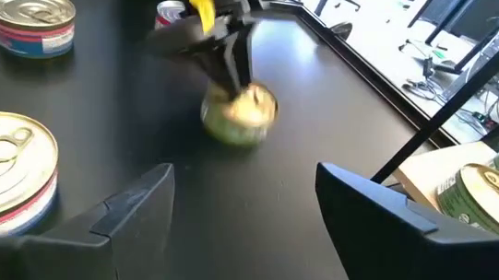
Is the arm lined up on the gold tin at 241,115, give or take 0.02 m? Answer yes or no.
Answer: no
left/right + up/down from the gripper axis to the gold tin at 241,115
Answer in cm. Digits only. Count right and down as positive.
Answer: (1.2, 4.4)
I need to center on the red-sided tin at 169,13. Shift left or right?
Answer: left
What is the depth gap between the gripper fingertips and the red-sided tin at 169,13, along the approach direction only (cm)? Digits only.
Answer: 36.9
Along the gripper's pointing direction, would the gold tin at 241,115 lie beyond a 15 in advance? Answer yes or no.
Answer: no
